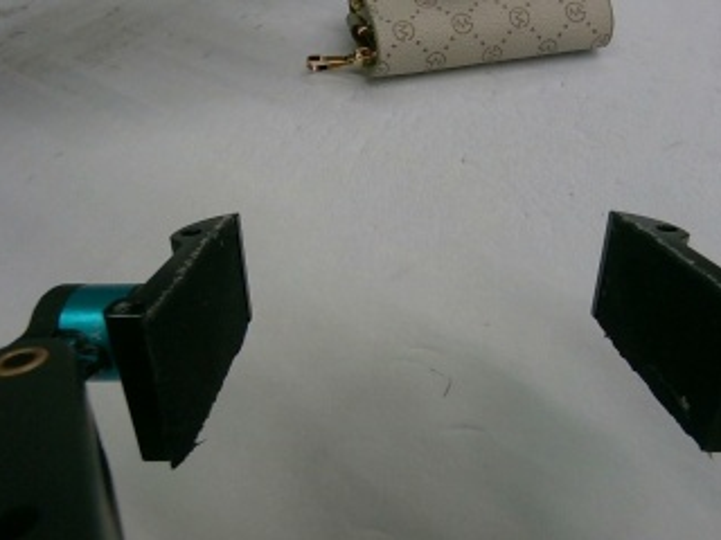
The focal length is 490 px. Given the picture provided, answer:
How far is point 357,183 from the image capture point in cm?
17.2

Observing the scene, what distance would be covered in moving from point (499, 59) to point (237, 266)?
157 millimetres

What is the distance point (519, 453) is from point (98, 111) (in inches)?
8.16

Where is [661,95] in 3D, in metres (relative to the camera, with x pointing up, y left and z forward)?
(0.070, -0.121, 0.190)

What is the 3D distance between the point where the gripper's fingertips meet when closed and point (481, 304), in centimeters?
3.3

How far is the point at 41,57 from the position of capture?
0.24 meters

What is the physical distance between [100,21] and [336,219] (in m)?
0.20

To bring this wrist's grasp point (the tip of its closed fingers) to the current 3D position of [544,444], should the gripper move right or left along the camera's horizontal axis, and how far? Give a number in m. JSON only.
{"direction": "right", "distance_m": 0.030}

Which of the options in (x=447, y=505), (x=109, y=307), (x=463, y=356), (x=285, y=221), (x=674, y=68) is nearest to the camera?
(x=109, y=307)

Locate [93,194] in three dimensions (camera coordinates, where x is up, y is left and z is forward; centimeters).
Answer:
(2.7, 9.5, 17.8)

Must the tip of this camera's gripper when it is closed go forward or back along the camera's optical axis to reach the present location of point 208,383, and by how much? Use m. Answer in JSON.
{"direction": "back", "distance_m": 0.022}

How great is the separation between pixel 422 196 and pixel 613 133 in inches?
3.12

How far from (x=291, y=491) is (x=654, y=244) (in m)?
0.09

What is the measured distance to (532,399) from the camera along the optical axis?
12.0 centimetres

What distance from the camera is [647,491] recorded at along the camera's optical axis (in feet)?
0.34

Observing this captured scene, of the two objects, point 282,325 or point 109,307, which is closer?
point 109,307

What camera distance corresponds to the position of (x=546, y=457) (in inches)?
4.39

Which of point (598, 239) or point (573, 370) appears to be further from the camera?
point (598, 239)

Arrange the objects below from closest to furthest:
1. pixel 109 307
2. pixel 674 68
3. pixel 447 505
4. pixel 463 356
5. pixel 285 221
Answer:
pixel 109 307
pixel 447 505
pixel 463 356
pixel 285 221
pixel 674 68

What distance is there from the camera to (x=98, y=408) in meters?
0.12

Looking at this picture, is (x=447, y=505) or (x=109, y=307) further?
(x=447, y=505)

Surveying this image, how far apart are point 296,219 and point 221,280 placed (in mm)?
68

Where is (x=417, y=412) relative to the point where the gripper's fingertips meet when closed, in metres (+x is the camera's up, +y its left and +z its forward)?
(-0.027, -0.001, 0.009)

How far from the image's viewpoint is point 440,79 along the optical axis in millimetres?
206

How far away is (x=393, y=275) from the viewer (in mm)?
146

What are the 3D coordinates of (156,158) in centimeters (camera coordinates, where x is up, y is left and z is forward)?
(4.2, 7.7, 18.7)

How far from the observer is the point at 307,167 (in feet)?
0.58
